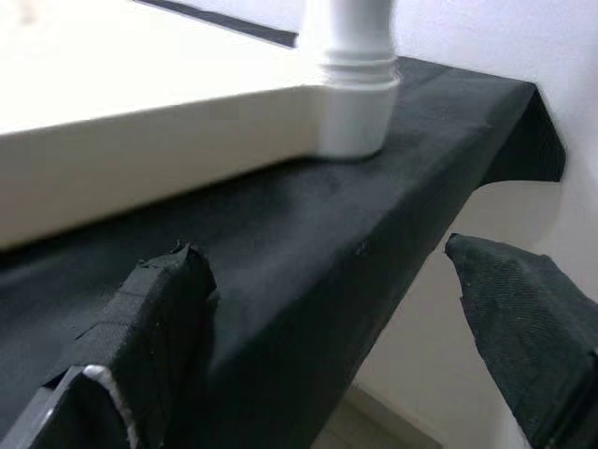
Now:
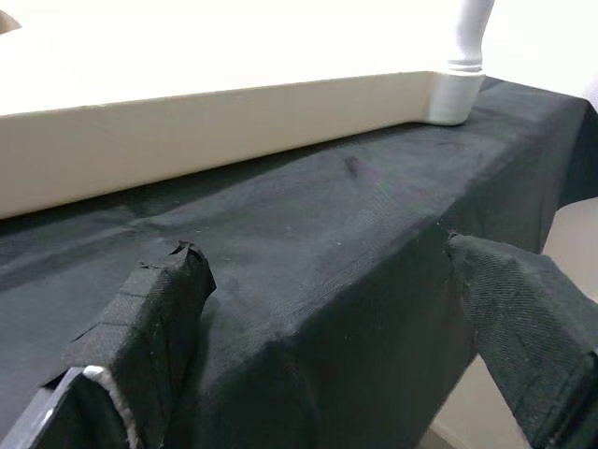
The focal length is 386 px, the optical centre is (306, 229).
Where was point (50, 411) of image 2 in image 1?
on the gripper
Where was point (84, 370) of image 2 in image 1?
on the gripper
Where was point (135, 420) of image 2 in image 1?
on the gripper
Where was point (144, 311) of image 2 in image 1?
on the gripper
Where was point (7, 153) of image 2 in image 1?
out of view
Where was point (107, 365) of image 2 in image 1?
on the gripper
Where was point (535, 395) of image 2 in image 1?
on the gripper
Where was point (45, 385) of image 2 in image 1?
on the gripper
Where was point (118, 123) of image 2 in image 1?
out of view
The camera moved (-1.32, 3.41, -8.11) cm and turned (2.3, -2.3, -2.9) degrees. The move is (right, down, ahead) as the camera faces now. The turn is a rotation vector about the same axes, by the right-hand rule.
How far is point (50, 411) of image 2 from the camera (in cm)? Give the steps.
In image 1: it moves with the camera, so can't triangulate
Depth ~ 5.4 cm
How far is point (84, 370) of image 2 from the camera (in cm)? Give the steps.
In image 1: it moves with the camera, so can't triangulate
Depth ~ 5.8 cm
